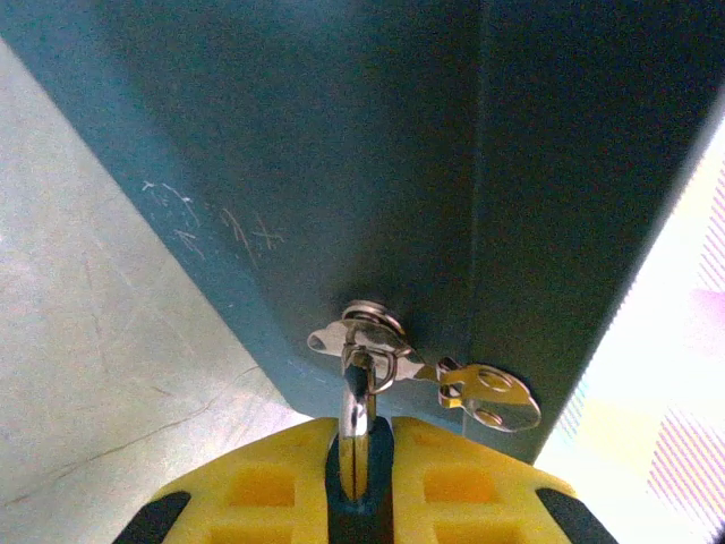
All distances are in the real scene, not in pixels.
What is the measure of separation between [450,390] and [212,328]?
5.7 centimetres

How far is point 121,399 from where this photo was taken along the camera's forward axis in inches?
3.30

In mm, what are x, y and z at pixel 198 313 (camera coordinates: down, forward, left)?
(9, 98, 35)

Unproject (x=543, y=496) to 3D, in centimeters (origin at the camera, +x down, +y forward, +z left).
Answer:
(3.0, 6.0, -2.6)

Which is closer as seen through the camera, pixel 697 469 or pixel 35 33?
pixel 35 33

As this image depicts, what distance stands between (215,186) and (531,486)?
6.1 centimetres

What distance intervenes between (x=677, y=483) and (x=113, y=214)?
703 mm

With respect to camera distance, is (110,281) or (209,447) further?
(209,447)

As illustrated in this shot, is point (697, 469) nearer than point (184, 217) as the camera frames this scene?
No

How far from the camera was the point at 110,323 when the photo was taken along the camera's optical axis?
7.8cm

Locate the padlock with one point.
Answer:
(357,414)

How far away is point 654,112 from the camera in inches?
1.33

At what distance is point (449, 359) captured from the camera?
2.90 inches

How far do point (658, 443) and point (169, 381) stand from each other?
0.66m

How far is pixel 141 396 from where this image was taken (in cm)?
8.8

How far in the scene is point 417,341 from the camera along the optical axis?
0.07m

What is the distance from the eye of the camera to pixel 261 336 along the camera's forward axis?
0.336 ft

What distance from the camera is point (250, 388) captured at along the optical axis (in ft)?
0.41
